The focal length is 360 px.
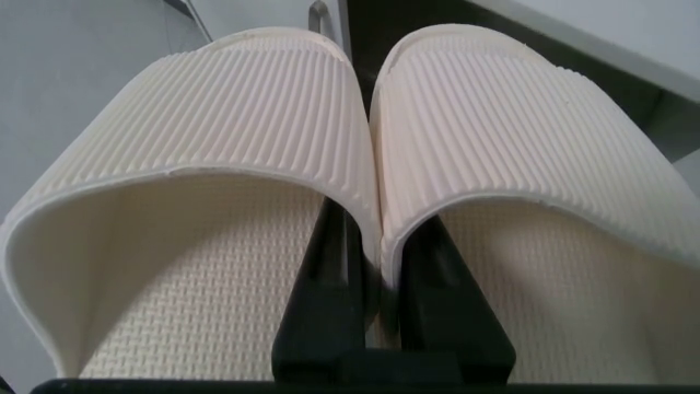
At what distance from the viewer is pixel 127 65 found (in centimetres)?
138.2

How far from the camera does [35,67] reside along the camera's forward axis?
1.443 meters

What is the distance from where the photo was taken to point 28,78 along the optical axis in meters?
1.422

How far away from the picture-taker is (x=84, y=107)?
1.335 metres

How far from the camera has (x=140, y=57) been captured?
137.7 centimetres

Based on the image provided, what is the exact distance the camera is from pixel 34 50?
4.858ft

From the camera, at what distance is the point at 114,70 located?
138.6 cm
